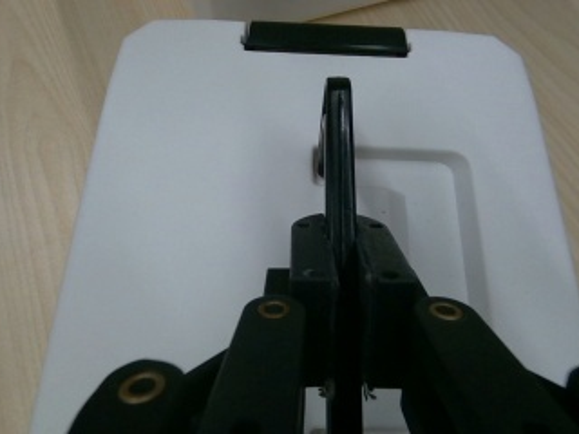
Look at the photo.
* **Distance (point (136, 292), the black latch at (326, 38)):** 11.2 centimetres
* **the black latch at (326, 38) depth from viewpoint:** 14.9 centimetres
* **estimated 3D distance, point (232, 53) to the lid at (183, 208):** 7.0 centimetres
* **the lid at (183, 208) distance from lens:** 11.9 centimetres
* **distance from camera to point (118, 310):** 10.2 centimetres
* **camera range to point (471, 254):** 12.3 centimetres
* **more distant: point (232, 53) or point (136, 292):** Point (232, 53)
